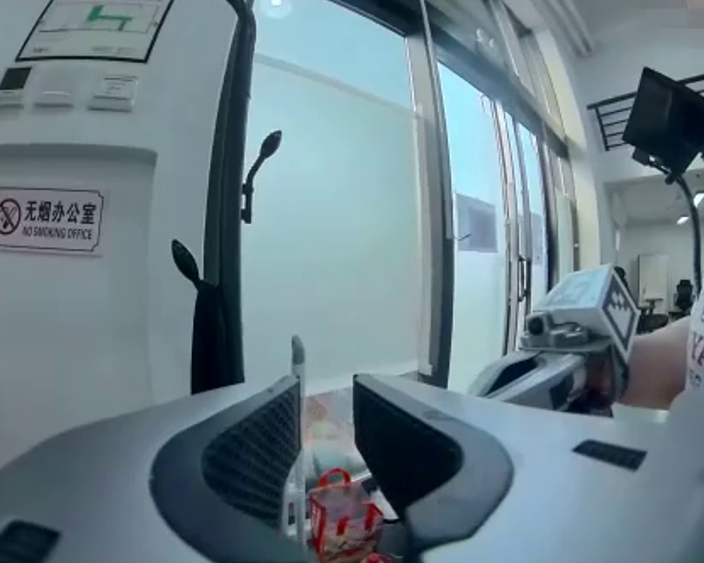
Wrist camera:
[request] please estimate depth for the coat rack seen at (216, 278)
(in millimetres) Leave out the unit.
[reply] 241
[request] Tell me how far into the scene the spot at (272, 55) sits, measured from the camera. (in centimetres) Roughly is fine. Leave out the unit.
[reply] 76
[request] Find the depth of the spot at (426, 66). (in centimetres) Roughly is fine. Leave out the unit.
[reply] 107
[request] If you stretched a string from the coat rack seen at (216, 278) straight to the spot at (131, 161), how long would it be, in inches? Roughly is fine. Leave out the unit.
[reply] 13
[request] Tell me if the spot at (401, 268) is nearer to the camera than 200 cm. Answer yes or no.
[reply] yes
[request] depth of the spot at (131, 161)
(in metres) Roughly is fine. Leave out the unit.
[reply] 0.33
